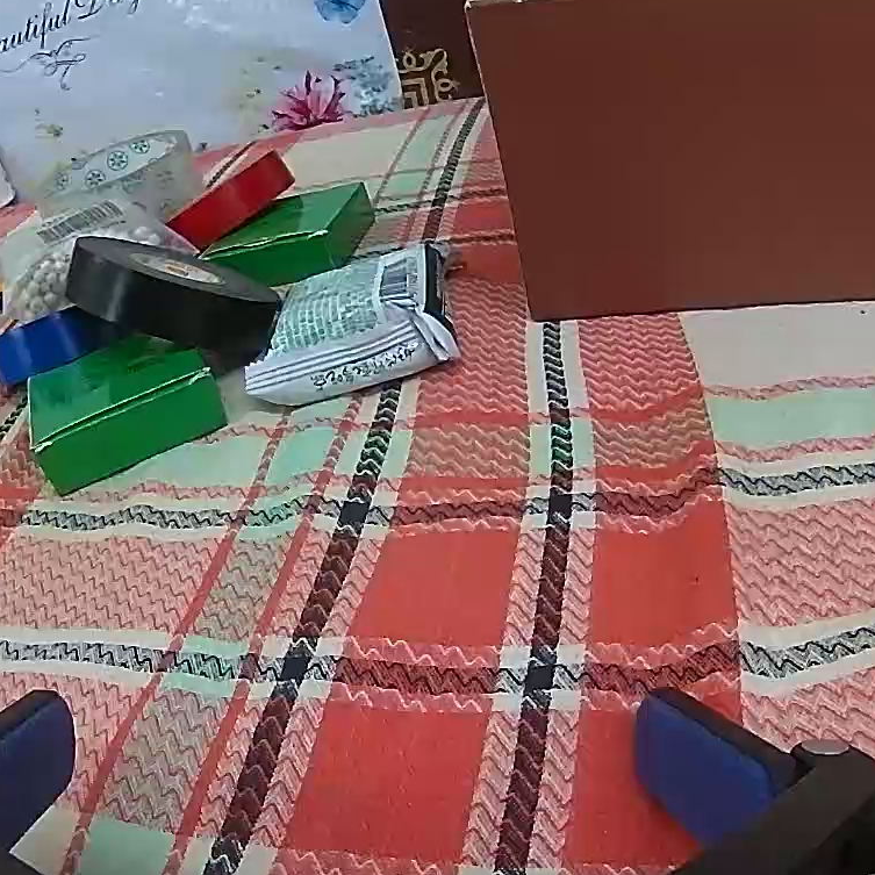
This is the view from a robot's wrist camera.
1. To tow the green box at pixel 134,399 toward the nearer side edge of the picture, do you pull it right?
no
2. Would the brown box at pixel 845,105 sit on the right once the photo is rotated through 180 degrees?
no
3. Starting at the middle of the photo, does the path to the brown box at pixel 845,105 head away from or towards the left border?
away from
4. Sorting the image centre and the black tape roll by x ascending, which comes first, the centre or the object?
the object
